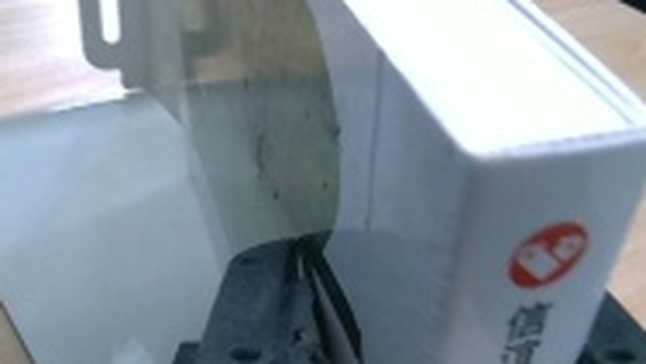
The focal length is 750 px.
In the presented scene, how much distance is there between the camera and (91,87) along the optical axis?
0.298 meters

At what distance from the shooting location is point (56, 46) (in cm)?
32.4

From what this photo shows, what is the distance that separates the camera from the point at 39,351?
0.618 feet

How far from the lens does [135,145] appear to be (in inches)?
10.54

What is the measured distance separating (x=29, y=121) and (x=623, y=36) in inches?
12.02

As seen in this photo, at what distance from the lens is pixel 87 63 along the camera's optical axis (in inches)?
12.31

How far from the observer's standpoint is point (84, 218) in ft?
0.764

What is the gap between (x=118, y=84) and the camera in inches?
11.89

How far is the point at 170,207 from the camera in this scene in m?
0.241

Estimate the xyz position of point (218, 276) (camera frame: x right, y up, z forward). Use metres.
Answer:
(-0.031, -0.028, 0.219)

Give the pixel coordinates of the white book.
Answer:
(451, 194)

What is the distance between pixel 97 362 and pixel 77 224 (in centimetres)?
5.7

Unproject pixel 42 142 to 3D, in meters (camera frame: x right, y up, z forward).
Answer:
(-0.099, 0.014, 0.264)

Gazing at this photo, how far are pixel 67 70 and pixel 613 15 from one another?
11.75 inches
